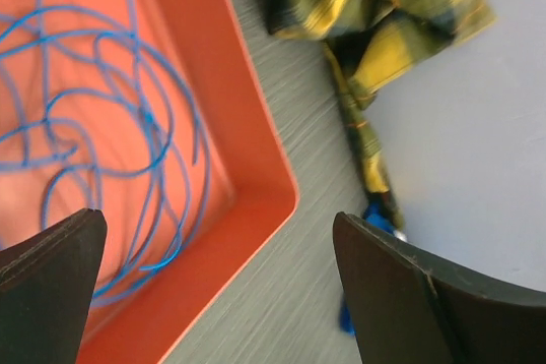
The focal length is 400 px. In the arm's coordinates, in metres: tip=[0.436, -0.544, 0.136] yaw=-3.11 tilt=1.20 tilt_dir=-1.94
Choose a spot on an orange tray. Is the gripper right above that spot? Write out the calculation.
Orange tray: at (257, 129)
Going straight down, the gripper lands at: (84, 223)
Offset right in the picture ≈ 0.093 m
Offset up in the picture ≈ 0.062 m
Picture right, in the arm's axes = (cos(yaw), sin(yaw)) = (cos(-3.11), sin(-3.11)) = (-1.000, -0.032)
Picture up, in the arm's axes = (-sin(yaw), cos(yaw)) = (0.032, -1.000)
Move = offset right × picture right + offset up × picture up = 0.093 × (-1.000, -0.032) + 0.062 × (0.032, -1.000) = (-0.091, -0.065) m
Target = tip + move = (0.436, -0.544) + (-0.091, -0.065) = (0.345, -0.609) m
Length of the move = √((-0.091)² + (-0.065)²) = 0.112 m
Lined up (within 0.02 m)? 0.112 ≥ 0.02, so no
